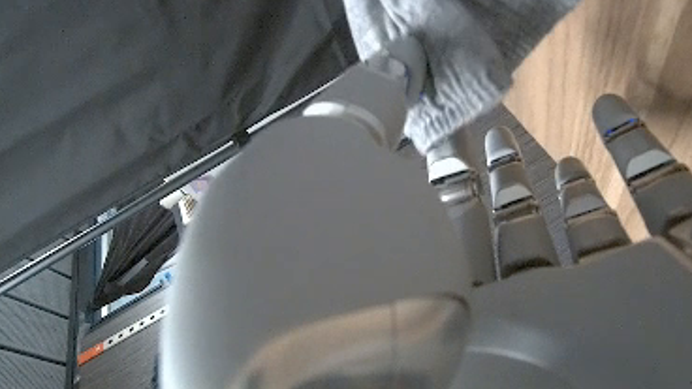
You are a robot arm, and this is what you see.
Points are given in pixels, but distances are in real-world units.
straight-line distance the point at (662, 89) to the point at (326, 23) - 53.1cm.
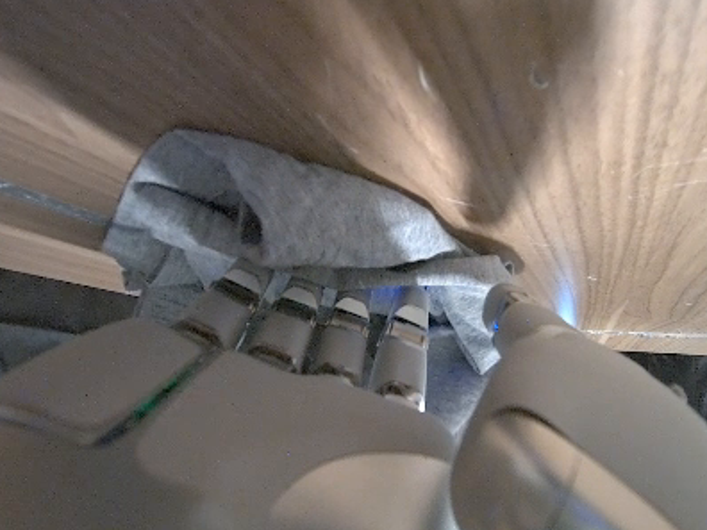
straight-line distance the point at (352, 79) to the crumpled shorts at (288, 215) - 3.8cm.
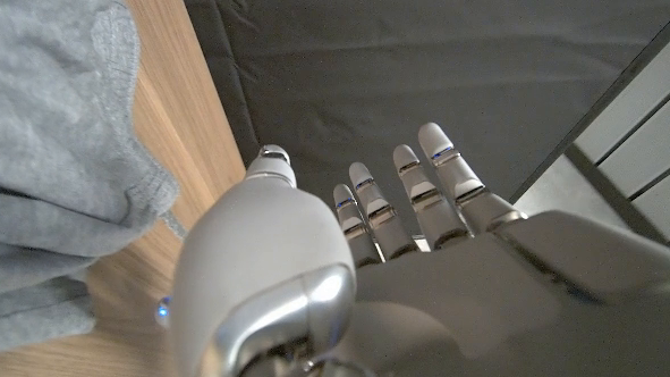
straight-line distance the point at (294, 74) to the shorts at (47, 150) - 35.4cm.
